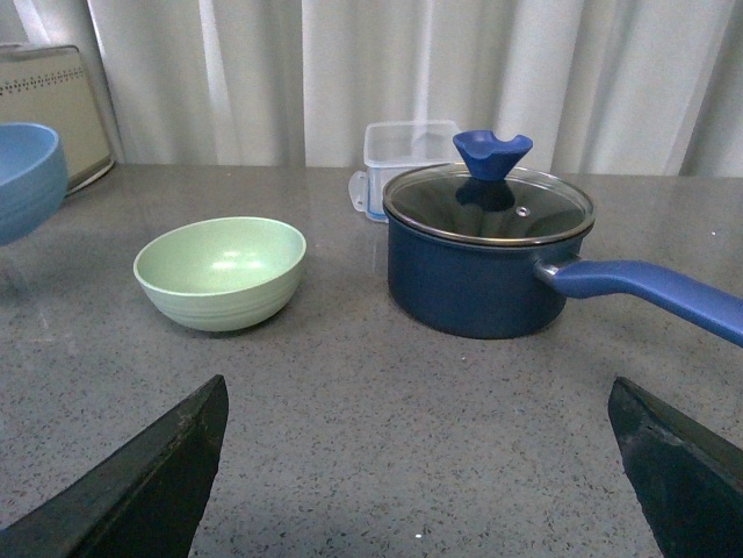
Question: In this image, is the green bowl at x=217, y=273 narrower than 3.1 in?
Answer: No

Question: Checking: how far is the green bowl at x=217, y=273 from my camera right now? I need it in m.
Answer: Estimated at 0.431 m.

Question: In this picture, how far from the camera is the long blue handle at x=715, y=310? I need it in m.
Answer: Its depth is about 0.236 m.

